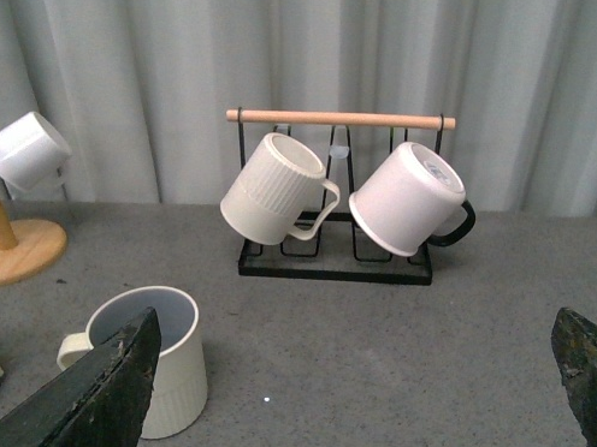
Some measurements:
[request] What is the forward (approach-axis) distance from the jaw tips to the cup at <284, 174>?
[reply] 356 mm forward.
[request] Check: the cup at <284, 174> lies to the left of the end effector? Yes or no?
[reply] yes
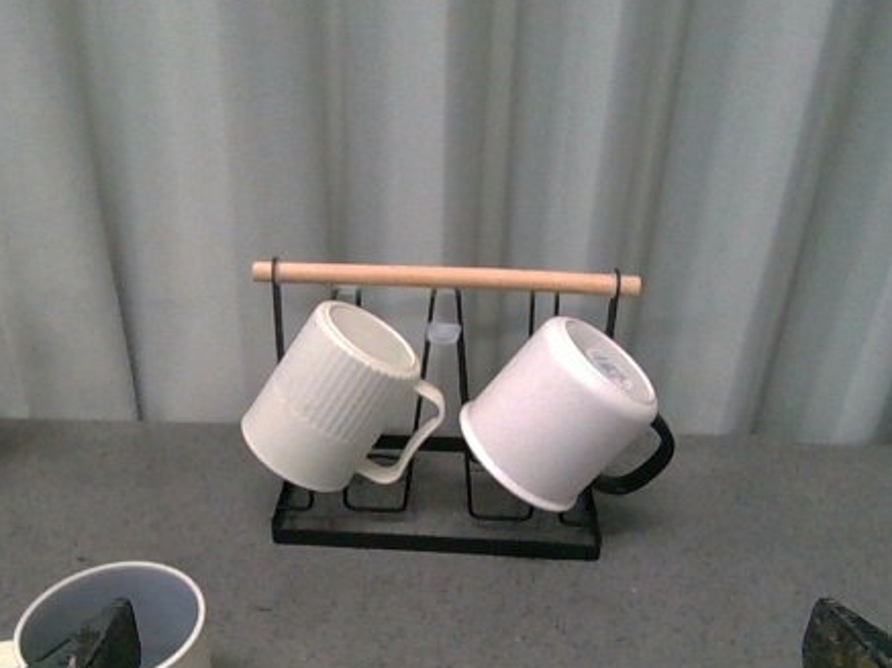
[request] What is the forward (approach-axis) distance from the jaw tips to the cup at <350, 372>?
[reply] 356 mm forward.
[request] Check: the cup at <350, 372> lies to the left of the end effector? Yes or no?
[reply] yes
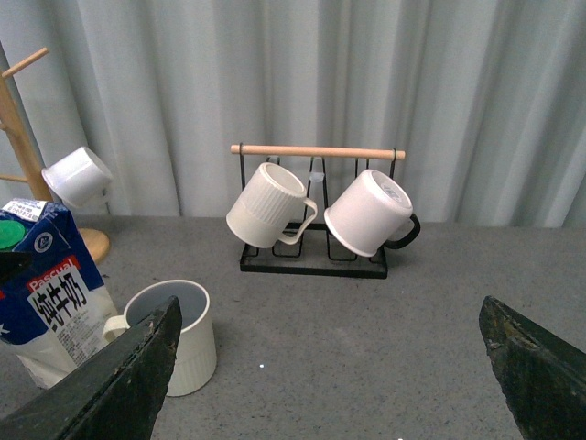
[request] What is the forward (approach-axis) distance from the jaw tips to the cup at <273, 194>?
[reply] 356 mm forward.
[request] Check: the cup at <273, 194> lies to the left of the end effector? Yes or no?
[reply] yes
